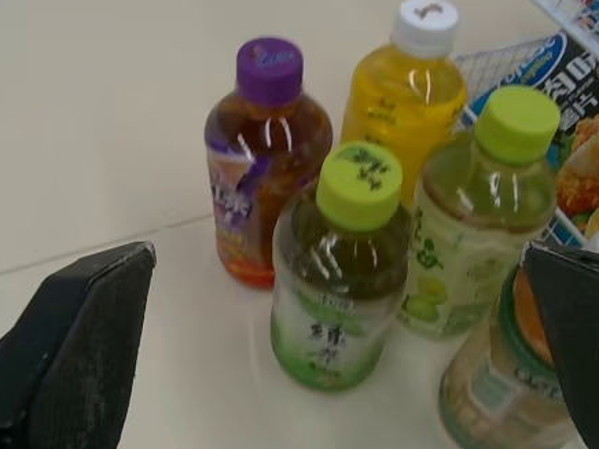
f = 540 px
To slide the purple plastic bottle cap at (268, 61) until it touches the yellow bottle at (405, 103), which way, right or left, must the purple plastic bottle cap at (268, 61) be pushed as seen in the image?
Options: right | left
-> right
If a robot misplaced the purple plastic bottle cap at (268, 61) onto the yellow bottle at (405, 103)'s location, which direction in the image fixes it, right or left?
Options: left | right
-> left
